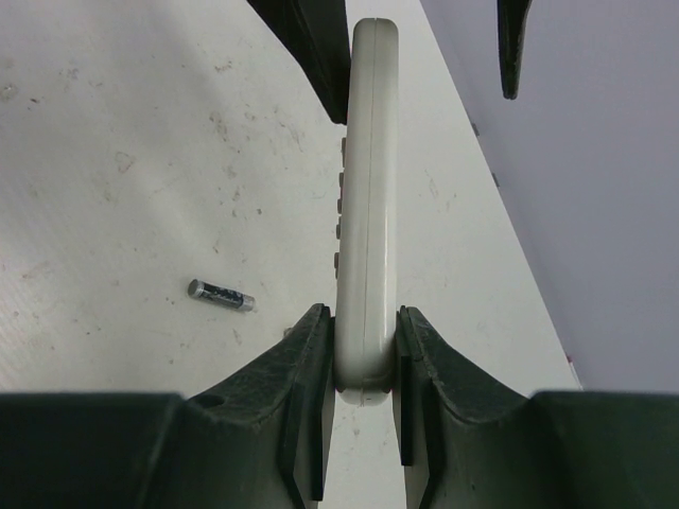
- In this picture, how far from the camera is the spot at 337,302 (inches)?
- 4.8 inches
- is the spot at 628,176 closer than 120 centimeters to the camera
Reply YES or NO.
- YES
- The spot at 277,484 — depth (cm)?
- 6.5 centimeters
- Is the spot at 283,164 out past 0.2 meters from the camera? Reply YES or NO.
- YES
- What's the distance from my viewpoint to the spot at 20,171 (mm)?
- 230 millimeters
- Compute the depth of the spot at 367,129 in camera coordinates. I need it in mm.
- 140 millimeters
